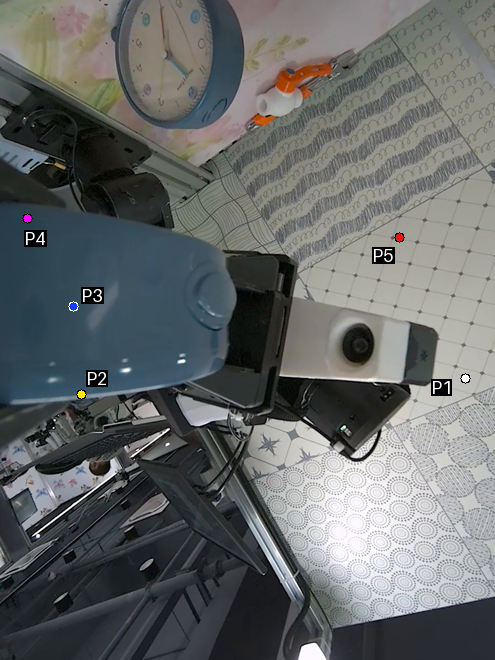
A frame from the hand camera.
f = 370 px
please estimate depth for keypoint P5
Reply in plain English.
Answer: Keypoint P5 sits about 66.0cm away.
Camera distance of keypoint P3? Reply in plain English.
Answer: Around 7.6cm.
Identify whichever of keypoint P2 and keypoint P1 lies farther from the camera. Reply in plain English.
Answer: Looks like keypoint P1.
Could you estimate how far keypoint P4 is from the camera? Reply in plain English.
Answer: It's 7.3cm away.
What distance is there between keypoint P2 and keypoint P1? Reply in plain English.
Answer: Around 70.6cm, point to point.
